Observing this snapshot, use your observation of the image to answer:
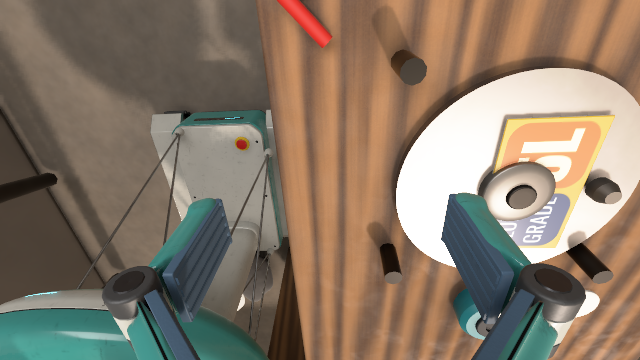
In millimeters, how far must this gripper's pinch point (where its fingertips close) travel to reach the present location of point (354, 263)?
311

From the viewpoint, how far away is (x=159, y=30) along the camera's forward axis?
100.2 centimetres

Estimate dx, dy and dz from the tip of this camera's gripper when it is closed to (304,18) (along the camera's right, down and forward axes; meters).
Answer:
(-0.020, -0.157, 0.127)

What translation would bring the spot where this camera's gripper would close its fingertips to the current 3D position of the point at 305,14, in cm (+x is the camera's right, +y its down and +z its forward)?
(-1.9, -16.0, 12.7)

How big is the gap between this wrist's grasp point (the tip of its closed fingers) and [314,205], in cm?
24.5

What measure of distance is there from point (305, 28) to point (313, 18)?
0.035 feet

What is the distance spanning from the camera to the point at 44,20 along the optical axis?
100.3 cm

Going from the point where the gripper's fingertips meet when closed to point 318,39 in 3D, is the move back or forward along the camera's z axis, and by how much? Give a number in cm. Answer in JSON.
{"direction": "forward", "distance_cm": 13.6}

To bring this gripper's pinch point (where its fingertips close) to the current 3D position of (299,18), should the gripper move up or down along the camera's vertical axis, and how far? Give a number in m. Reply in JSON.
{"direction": "up", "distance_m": 0.158}

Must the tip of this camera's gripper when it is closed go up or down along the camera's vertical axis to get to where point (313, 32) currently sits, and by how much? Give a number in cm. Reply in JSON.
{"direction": "up", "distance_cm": 14.8}

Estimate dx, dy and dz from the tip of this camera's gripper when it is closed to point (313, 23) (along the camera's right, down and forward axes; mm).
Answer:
(-12, -154, 130)

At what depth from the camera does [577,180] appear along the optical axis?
0.33 meters

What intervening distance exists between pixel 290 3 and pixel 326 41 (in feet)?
0.14

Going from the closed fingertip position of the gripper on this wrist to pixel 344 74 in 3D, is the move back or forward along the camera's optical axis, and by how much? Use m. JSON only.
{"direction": "forward", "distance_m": 0.162}

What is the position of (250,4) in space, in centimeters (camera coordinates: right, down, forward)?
(-21.9, -55.4, 95.2)

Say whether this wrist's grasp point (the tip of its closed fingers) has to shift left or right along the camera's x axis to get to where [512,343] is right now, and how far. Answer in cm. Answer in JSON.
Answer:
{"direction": "right", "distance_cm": 3.8}

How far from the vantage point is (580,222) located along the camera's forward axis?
359 millimetres

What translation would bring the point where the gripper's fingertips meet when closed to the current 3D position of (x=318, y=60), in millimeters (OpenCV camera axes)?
(-8, -133, 157)

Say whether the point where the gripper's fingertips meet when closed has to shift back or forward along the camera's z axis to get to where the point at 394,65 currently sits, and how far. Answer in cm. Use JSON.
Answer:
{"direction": "forward", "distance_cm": 13.6}
